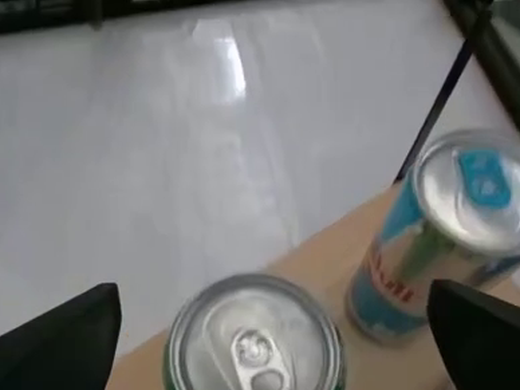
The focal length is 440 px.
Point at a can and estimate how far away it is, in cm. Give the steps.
Pixel: (255, 374)
Edges: (164, 368), (343, 368)
Apparent span = 343 - 164 = 179 px
Actual span ≈ 5.9 cm
Depth = focal length · actual span / apparent span = 440 · 5.9 / 179 = 14.5 cm
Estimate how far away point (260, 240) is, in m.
0.345
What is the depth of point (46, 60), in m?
0.448
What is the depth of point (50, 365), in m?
0.074
